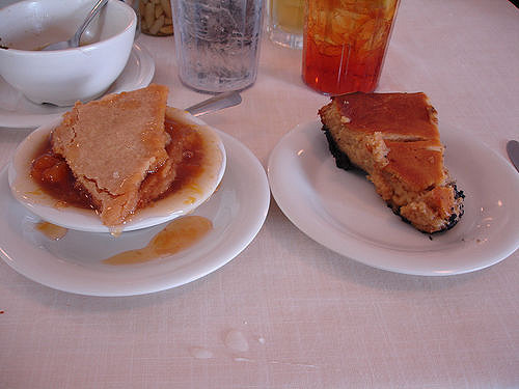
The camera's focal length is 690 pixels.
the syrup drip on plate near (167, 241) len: 6.0 centimeters.
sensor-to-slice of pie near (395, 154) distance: 39.1 centimeters.
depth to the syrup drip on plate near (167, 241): 35.7 centimeters.
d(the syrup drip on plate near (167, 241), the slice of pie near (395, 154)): 13.9 centimeters.
